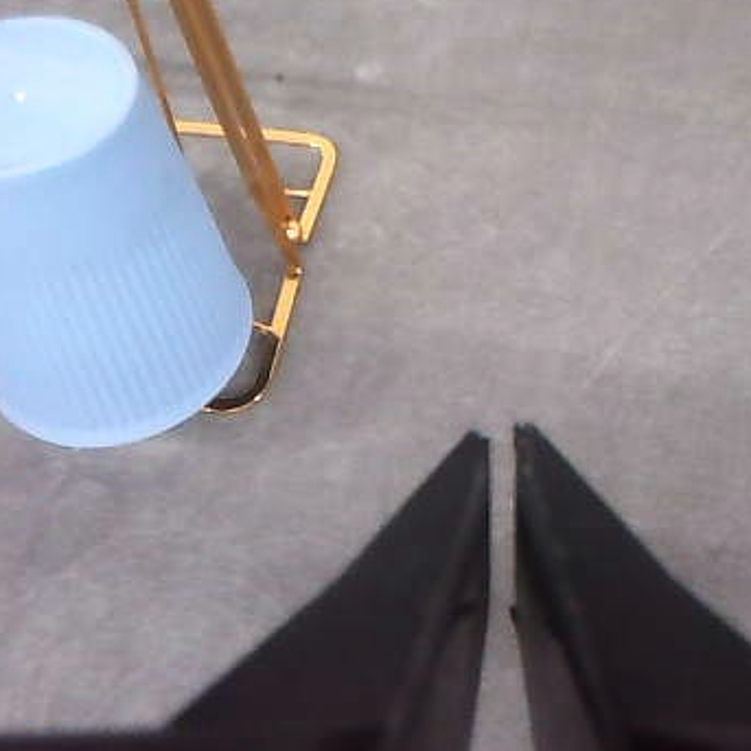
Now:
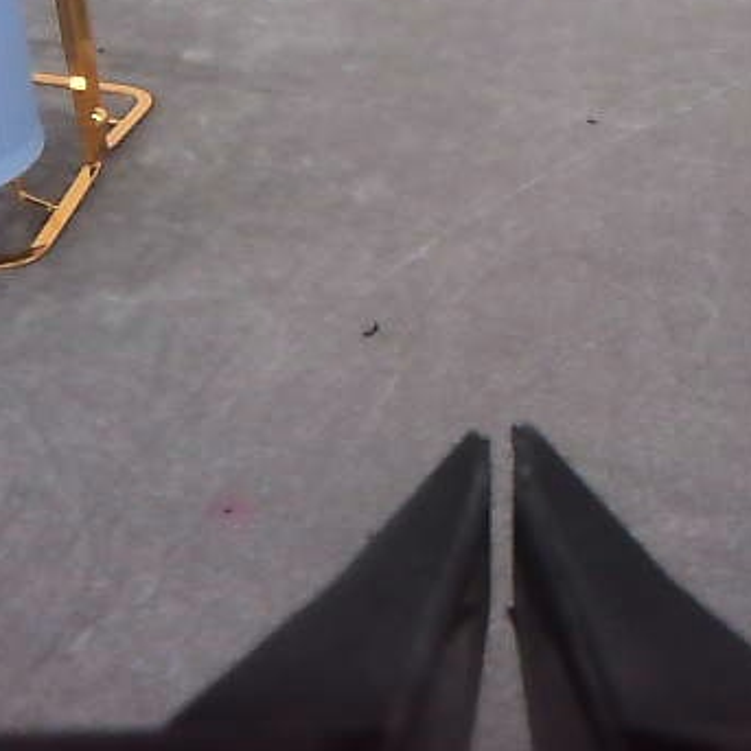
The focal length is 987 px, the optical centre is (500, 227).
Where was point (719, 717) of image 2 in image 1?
on the gripper
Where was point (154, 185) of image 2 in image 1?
[351, 281]
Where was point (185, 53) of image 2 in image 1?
[358, 70]
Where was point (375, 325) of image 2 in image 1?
hidden
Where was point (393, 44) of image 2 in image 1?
[567, 23]
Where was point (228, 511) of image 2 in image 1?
hidden
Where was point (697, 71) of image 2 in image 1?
out of view
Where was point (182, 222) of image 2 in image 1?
[382, 332]
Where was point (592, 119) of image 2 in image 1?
out of view
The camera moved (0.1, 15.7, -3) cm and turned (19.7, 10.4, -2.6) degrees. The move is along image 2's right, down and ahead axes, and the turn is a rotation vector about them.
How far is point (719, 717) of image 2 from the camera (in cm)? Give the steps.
Match in image 1: it moves with the camera, so can't triangulate
Depth ~ 6.7 cm
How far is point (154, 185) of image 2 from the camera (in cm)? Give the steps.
Match in image 1: (351, 281)
Lens distortion: small
Without the rotation = (351, 281) rotated by (-19.7, -10.4, 2.6) degrees = (126, 643)
Disparity in y = 643 - 185 = 458 px
Pixels from centre = 643 - 227 = 416 px
Depth = (focal length * move down - pixels from centre * move ahead) / disparity = (987 * 15.7 - 416 * (-3)) / 458 = (15495.9 - (-1248)) / 458 = 16743.9 / 458 = 36.6 cm
